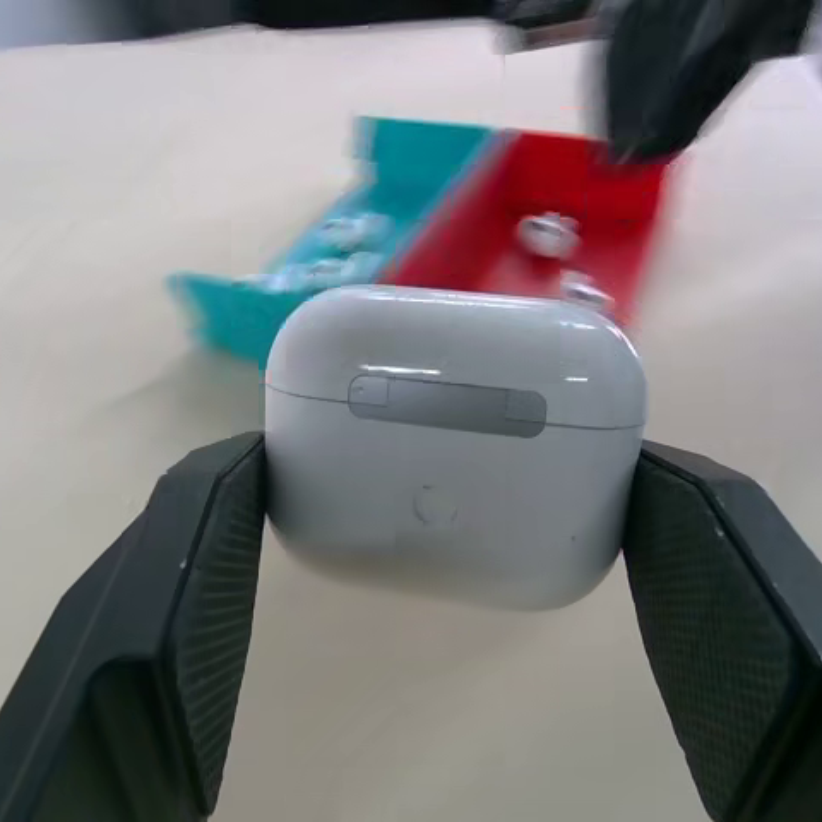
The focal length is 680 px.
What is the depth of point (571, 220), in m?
0.351
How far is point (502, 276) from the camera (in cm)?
33.2
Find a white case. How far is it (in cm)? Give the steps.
Location: (454, 432)
Endpoints: (267, 430), (633, 462)
Apparent size = sqrt((633 - 267)^2 + (462 - 430)^2) = 367 px
Real size: about 5.0 cm
Depth = focal length * real size / apparent size = 680 * 5.0 / 367 = 9.3 cm
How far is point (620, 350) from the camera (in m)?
0.087
